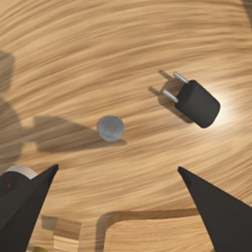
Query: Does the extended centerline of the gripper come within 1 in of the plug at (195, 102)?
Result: No.
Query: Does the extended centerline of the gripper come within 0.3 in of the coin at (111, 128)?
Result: No.
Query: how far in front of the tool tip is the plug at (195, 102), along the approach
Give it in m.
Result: Roughly 0.023 m.
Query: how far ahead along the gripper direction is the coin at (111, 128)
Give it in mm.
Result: Roughly 45 mm.
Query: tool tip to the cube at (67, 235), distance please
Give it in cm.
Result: Roughly 12.3 cm.
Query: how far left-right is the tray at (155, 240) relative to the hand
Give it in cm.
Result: Right 6.5 cm.
